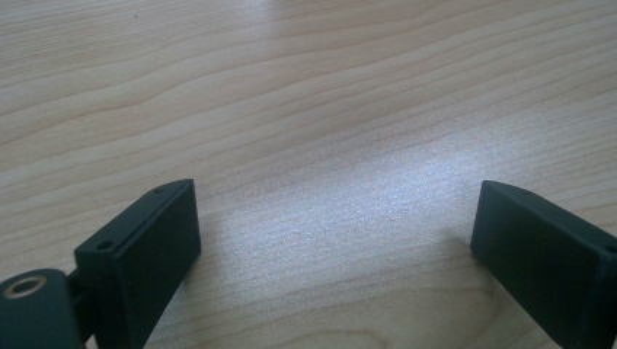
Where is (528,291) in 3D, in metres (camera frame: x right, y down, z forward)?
(0.049, 0.026, 0.069)

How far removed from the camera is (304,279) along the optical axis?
0.319ft

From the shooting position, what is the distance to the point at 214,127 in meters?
0.123

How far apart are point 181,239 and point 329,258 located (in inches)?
1.78

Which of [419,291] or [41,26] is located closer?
[419,291]

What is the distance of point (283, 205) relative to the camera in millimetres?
108

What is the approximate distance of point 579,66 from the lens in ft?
0.452

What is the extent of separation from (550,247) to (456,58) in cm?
10.3

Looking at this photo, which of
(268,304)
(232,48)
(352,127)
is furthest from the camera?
(232,48)

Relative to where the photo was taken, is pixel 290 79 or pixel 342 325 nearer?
pixel 342 325

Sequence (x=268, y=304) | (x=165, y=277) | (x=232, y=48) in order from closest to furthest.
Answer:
(x=165, y=277)
(x=268, y=304)
(x=232, y=48)

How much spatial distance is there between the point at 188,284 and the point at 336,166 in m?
0.062

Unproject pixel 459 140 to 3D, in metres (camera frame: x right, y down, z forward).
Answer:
(0.057, -0.013, 0.120)

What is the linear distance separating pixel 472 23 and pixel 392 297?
135mm

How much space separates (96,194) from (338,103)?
9.5cm

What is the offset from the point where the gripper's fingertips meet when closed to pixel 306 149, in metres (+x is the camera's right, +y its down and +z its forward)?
(-0.010, -0.017, 0.005)

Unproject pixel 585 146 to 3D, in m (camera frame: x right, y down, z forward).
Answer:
(0.105, -0.011, 0.119)

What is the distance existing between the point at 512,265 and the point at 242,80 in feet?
0.377

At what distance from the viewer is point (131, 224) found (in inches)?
2.57

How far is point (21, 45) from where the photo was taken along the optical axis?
144mm

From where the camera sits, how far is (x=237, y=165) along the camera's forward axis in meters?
0.115

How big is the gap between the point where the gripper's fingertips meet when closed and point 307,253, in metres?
0.024

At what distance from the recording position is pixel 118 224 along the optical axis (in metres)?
0.065

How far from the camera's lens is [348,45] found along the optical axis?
5.66 inches

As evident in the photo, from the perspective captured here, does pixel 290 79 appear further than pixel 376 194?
Yes

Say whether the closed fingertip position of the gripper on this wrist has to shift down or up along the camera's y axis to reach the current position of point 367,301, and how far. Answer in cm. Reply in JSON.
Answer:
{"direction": "down", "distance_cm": 3.1}

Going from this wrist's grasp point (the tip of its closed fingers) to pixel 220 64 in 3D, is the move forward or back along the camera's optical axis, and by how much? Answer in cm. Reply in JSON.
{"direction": "forward", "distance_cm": 2.5}
